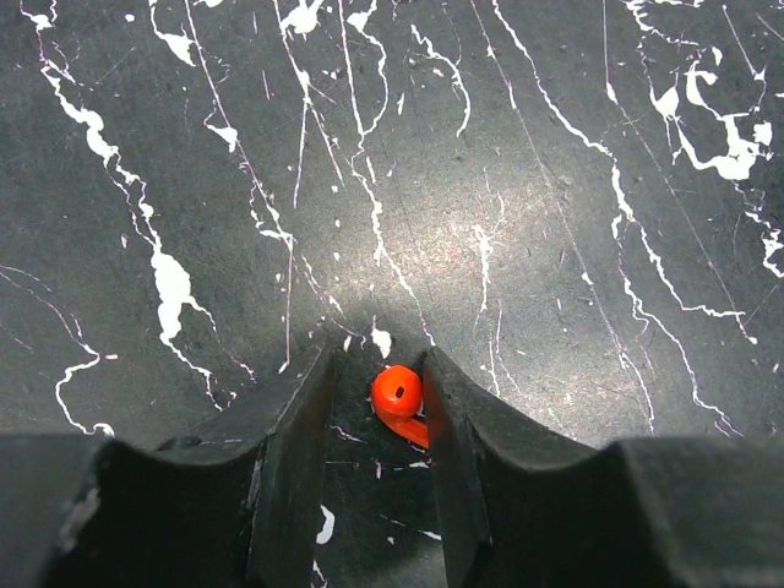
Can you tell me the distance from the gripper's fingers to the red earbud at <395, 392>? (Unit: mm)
approximately 17 mm
